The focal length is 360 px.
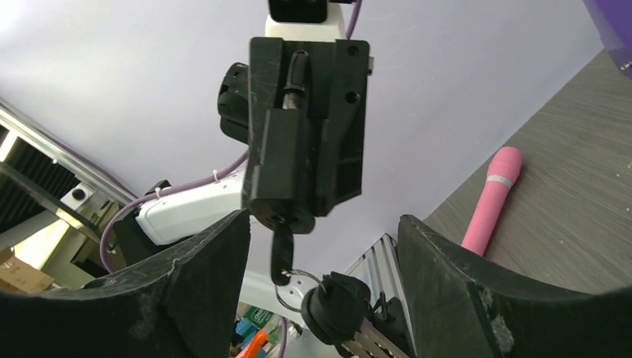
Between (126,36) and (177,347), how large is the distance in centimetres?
74.2

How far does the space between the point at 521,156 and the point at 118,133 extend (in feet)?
2.501

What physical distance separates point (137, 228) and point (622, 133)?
62.2 cm

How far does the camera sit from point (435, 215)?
688mm

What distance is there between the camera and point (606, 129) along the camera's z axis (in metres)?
0.464

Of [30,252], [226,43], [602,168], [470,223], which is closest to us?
[602,168]

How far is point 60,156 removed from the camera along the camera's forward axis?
74.8 centimetres

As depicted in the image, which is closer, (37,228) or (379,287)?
(379,287)

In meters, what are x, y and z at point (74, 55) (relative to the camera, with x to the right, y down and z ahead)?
(-0.466, -0.238, 0.691)

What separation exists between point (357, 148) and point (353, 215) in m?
0.573

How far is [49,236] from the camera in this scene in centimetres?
407.5

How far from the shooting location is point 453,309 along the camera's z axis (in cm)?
8.0

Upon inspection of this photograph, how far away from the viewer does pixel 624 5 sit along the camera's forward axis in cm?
40.6

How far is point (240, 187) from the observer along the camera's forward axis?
386 millimetres

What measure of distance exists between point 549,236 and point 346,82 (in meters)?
0.370

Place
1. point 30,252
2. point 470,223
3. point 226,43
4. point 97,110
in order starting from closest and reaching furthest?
point 470,223, point 226,43, point 97,110, point 30,252

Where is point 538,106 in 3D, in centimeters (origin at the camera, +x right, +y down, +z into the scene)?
(44.4, -14.4, 68.7)

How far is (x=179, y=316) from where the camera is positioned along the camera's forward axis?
0.081 meters

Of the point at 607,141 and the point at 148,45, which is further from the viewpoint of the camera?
the point at 148,45

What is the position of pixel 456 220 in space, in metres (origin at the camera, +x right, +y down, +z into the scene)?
(0.248, 0.074, 0.615)

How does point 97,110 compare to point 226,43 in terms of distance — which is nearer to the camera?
point 226,43

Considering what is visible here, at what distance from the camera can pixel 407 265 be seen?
0.124m

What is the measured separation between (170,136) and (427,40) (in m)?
0.545
